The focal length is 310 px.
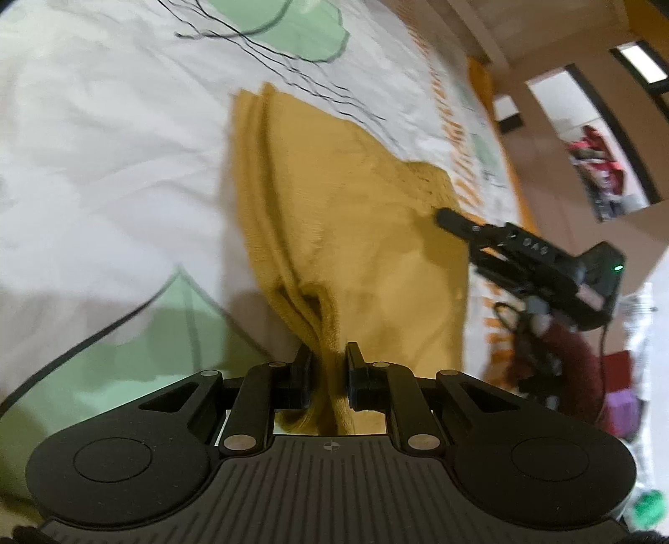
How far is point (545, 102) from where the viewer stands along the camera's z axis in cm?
100.8

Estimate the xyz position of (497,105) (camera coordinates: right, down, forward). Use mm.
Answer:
(659, -687, 952)

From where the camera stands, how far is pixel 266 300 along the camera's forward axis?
0.517 feet

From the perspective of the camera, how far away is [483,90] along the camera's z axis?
33.59 inches

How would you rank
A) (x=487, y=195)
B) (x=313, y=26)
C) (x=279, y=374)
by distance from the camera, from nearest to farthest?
(x=279, y=374)
(x=313, y=26)
(x=487, y=195)

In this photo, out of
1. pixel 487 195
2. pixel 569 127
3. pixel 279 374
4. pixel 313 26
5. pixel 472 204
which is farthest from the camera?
pixel 569 127

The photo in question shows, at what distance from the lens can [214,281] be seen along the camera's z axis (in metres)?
0.142

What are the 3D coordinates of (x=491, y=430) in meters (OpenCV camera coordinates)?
(0.039, 0.036, 0.061)

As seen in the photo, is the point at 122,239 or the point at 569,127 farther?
the point at 569,127

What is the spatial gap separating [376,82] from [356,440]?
40.6 cm

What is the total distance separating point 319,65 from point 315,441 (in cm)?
33.2

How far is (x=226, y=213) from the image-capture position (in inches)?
6.09

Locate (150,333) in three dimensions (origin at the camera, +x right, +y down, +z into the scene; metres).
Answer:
(-0.076, 0.022, 0.115)

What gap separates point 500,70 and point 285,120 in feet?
4.224

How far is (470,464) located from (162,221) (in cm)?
14.8

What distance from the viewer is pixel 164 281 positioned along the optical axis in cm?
12.5

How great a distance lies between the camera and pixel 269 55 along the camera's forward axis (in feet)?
0.728

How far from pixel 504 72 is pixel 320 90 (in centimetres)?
118.7

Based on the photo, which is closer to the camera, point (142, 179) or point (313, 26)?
point (142, 179)

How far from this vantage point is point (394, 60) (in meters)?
0.415

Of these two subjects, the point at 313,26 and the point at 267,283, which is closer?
the point at 267,283

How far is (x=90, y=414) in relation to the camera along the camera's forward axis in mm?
87

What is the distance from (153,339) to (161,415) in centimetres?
6.1
